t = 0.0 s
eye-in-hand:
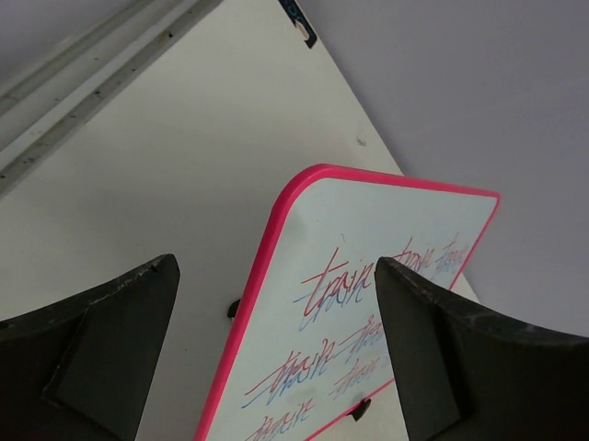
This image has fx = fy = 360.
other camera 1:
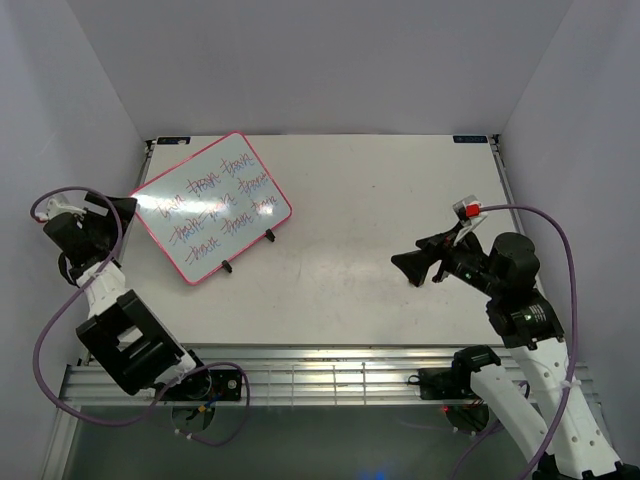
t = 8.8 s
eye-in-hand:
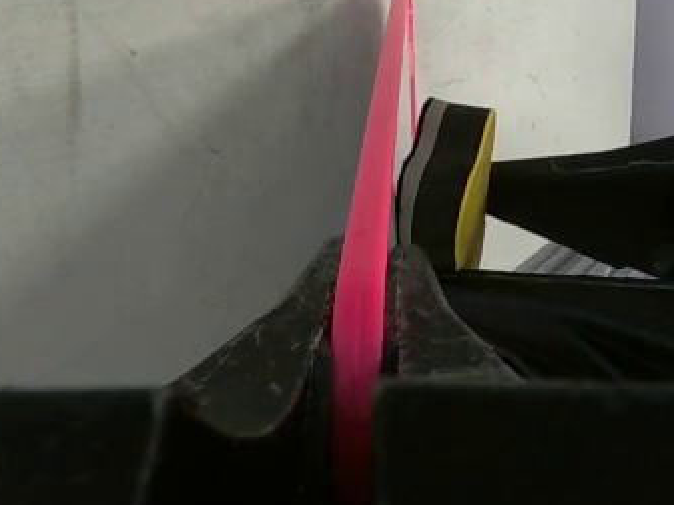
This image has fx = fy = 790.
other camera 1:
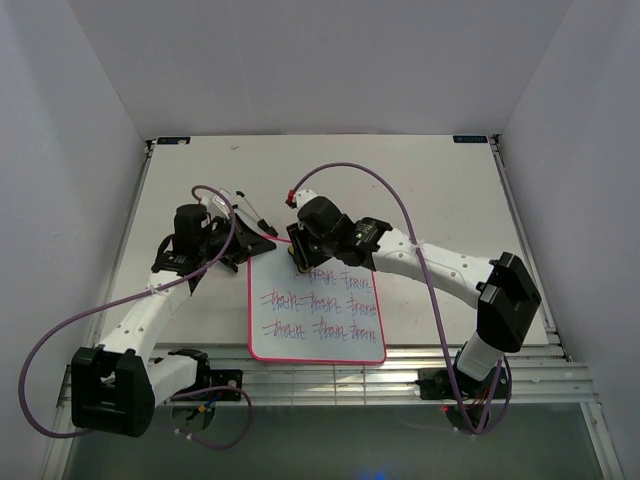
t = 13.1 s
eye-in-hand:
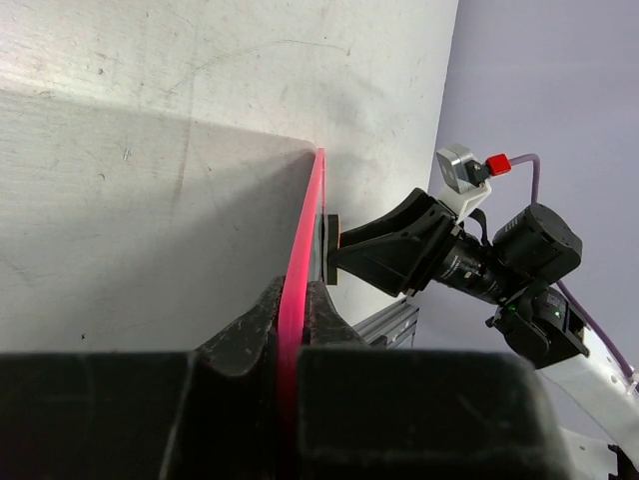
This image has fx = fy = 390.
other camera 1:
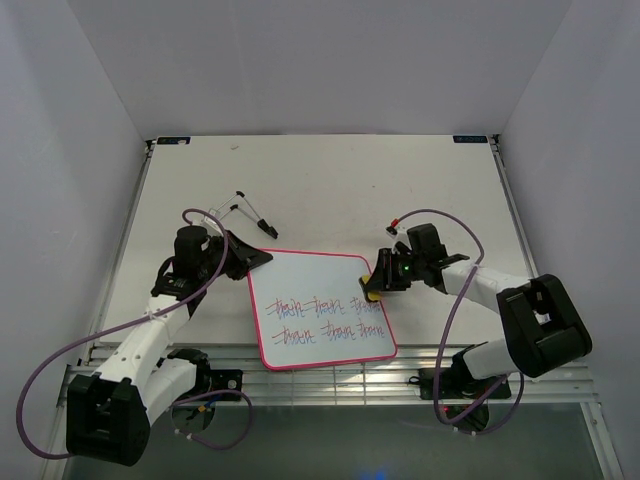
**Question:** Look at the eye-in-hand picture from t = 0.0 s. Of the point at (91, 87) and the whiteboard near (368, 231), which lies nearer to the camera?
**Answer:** The whiteboard near (368, 231)

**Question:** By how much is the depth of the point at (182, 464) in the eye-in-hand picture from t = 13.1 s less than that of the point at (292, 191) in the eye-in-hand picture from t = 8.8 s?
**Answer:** 13.3in

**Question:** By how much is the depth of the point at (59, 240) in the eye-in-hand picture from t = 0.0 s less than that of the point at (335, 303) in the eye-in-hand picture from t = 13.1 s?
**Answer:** 10.4in

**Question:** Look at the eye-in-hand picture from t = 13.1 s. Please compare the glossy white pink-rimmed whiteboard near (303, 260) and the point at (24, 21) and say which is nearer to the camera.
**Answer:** The glossy white pink-rimmed whiteboard near (303, 260)

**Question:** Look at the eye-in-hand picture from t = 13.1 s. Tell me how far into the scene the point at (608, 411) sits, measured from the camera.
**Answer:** 16.3in

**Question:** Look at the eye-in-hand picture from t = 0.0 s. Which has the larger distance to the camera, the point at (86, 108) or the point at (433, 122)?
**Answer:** The point at (433, 122)

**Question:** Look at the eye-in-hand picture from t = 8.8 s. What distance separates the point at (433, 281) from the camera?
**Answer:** 4.8in

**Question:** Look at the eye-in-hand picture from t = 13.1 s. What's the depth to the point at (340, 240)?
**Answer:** 16.6in

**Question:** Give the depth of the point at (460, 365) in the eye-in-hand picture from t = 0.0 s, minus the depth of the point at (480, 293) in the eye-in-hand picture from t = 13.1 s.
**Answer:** -13.8in

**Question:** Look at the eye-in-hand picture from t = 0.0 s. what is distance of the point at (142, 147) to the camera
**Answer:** 11.9in

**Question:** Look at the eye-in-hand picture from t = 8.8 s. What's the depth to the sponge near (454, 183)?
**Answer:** 7.0in

